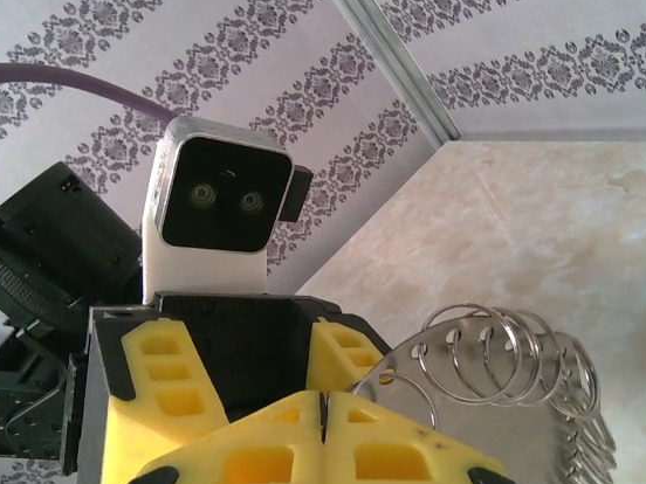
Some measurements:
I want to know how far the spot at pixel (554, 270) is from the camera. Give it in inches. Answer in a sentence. In camera coordinates, the spot at pixel (554, 270) has a depth of 17 in.
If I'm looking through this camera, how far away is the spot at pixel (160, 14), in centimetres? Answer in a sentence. The spot at pixel (160, 14) appears at a camera distance of 64 cm.
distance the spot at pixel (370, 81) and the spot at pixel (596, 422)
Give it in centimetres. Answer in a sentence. Taking depth into account, the spot at pixel (370, 81) and the spot at pixel (596, 422) are 72 cm apart.
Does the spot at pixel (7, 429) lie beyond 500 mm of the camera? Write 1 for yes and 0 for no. 0
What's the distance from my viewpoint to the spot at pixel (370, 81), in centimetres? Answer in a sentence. In this image, the depth of the spot at pixel (370, 81) is roughly 77 cm.
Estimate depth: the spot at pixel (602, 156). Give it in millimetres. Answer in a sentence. The camera is separated from the spot at pixel (602, 156) by 493 mm.
